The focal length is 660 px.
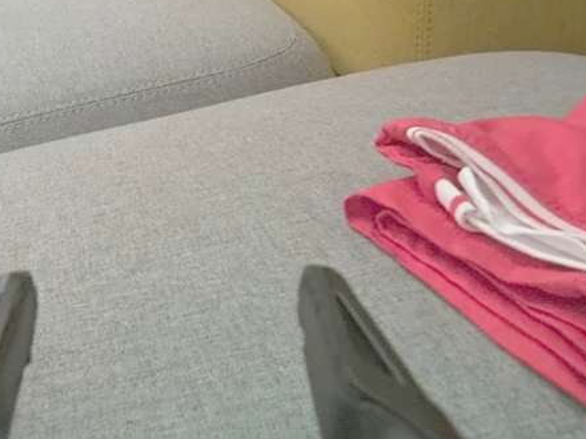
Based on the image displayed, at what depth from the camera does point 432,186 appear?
0.759 ft

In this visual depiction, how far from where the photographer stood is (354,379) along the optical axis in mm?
85

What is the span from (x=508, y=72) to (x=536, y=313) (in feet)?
0.738

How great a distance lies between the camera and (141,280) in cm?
22.3

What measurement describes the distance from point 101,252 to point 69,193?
0.195 ft

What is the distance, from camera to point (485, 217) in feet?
0.712

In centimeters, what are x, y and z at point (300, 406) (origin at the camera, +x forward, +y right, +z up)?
(17.7, 0.2, -5.0)

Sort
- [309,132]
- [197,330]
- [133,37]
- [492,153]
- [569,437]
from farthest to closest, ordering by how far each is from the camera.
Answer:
[133,37]
[309,132]
[492,153]
[197,330]
[569,437]

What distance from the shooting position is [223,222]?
0.825 ft

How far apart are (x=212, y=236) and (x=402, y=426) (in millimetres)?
170

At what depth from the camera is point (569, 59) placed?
1.375ft

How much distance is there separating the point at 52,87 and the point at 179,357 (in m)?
0.369

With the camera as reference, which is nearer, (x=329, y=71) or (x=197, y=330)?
(x=197, y=330)

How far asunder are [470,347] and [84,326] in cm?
11.5

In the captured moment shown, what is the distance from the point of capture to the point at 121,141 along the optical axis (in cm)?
34.2

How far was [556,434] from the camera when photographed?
17.2 centimetres

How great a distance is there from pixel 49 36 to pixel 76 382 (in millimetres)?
439

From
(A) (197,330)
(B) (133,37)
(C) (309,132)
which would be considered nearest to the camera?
(A) (197,330)

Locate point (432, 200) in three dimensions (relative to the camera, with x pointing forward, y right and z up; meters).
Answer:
(0.233, 0.045, 0.006)

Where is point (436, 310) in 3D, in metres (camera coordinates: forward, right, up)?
(0.209, 0.042, -0.028)

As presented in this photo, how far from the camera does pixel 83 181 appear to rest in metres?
0.294

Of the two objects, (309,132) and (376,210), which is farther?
(309,132)

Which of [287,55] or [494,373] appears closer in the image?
[494,373]
